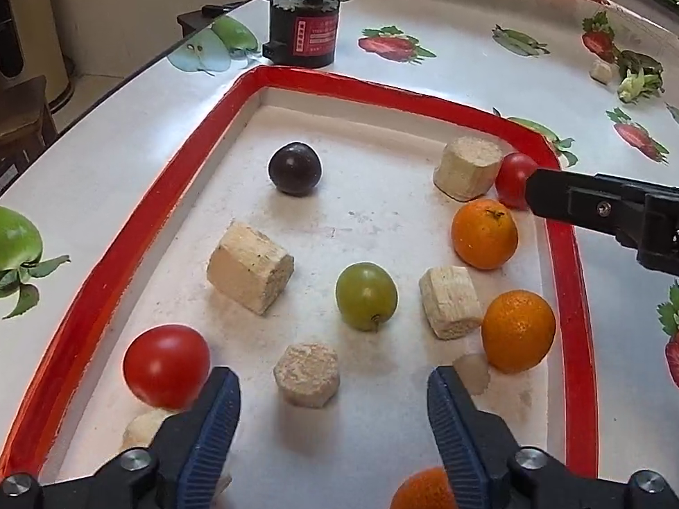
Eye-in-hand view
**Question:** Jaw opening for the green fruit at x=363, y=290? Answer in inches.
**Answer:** Approx. 1.0in.

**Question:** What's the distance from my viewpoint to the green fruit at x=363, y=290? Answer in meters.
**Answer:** Approx. 0.173m.

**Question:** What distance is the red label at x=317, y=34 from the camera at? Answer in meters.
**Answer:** Approx. 0.308m.

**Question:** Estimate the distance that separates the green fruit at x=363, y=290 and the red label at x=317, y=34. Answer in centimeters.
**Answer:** Approx. 23.9cm.

